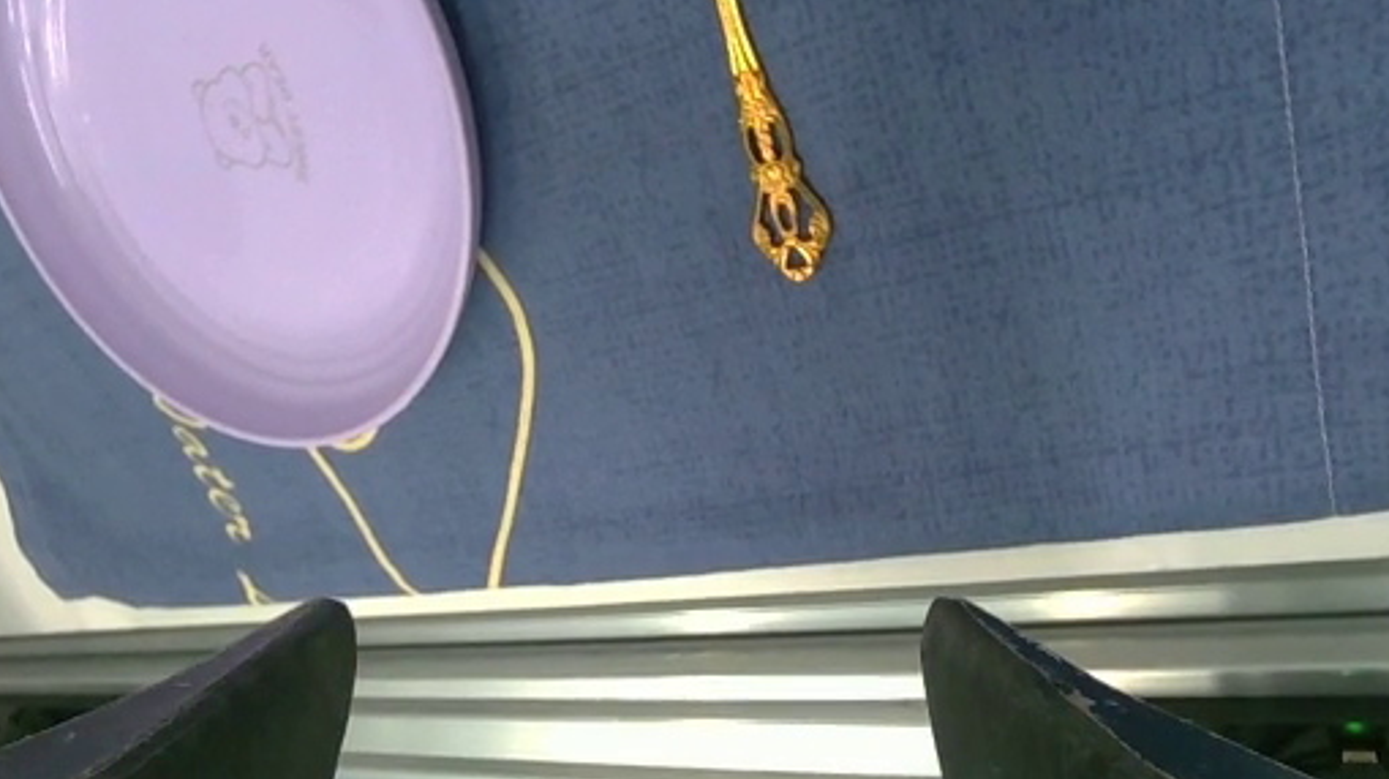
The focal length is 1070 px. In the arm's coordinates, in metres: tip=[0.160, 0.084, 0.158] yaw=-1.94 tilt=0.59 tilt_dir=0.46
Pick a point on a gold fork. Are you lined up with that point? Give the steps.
Gold fork: pixel (791, 221)
Going straight down, the gripper lands at: (901, 300)
Error right in the image ≈ -0.030 m
Error up in the image ≈ 0.016 m
Image right, in the arm's axes = (cos(yaw), sin(yaw)) = (cos(-1.94), sin(-1.94)) = (-0.361, -0.933)
Image up, in the arm's axes = (-sin(yaw), cos(yaw)) = (0.933, -0.361)
Move = error right × image right + error up × image up = -0.030 × (-0.361, -0.933) + 0.016 × (0.933, -0.361) = (0.026, 0.022) m
Goal = tip + move = (0.160, 0.084) + (0.026, 0.022) = (0.186, 0.106) m
Length of the move = √(0.026² + 0.022²) = 0.034 m
Lined up (within 0.02 m)? 0.034 ≥ 0.02, so no
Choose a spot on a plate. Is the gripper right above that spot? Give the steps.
Plate: pixel (211, 80)
Going straight down, the gripper lands at: (901, 300)
Error right in the image ≈ -0.218 m
Error up in the image ≈ 0.038 m
Image right, in the arm's axes = (cos(yaw), sin(yaw)) = (cos(-1.94), sin(-1.94)) = (-0.361, -0.933)
Image up, in the arm's axes = (-sin(yaw), cos(yaw)) = (0.933, -0.361)
Move = error right × image right + error up × image up = -0.218 × (-0.361, -0.933) + 0.038 × (0.933, -0.361) = (0.114, 0.190) m
Goal = tip + move = (0.160, 0.084) + (0.114, 0.190) = (0.274, 0.274) m
Length of the move = √(0.114² + 0.190²) = 0.222 m
Lined up (within 0.02 m)? 0.222 ≥ 0.02, so no
